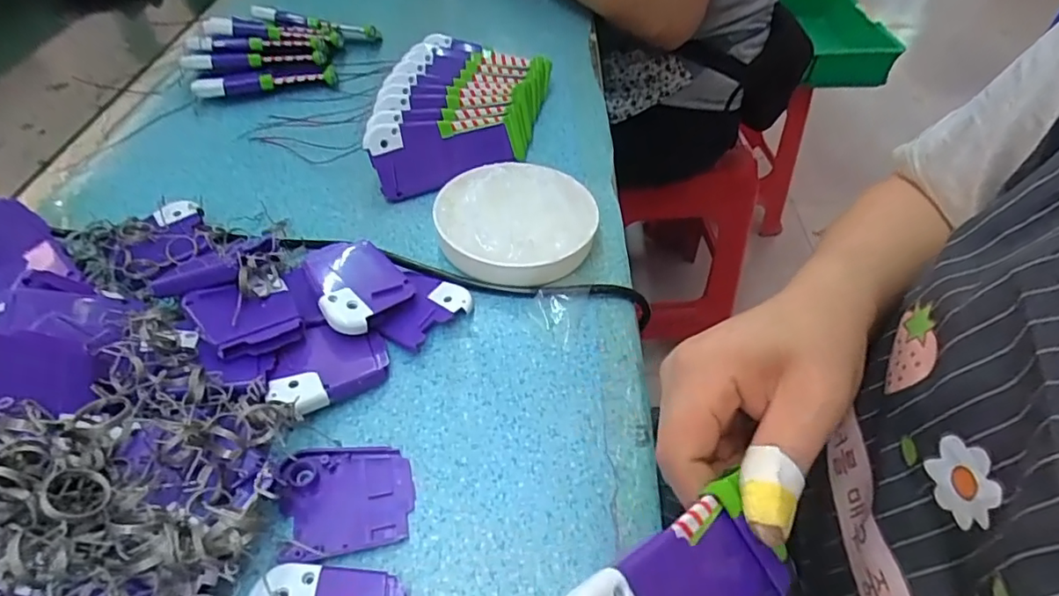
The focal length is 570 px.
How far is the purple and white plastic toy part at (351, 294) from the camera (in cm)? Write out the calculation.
Edge pixels: (306, 256), (367, 332)
Physical size ~ 5.8 cm
Apparent size = sqrt((367 - 306)**2 + (332 - 256)**2) = 97 px
Depth = focal length * physical size / apparent size = 570 * 5.8 / 97 = 34.1 cm
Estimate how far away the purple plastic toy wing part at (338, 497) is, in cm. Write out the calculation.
Edge pixels: (278, 502), (415, 502)
Physical size ~ 6.4 cm
Apparent size = 415 - 278 = 137 px
Depth = focal length * physical size / apparent size = 570 * 6.4 / 137 = 26.6 cm
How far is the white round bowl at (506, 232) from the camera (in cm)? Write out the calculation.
Edge pixels: (432, 220), (600, 220)
Physical size ~ 11.2 cm
Apparent size = 600 - 432 = 168 px
Depth = focal length * physical size / apparent size = 570 * 11.2 / 168 = 38.0 cm
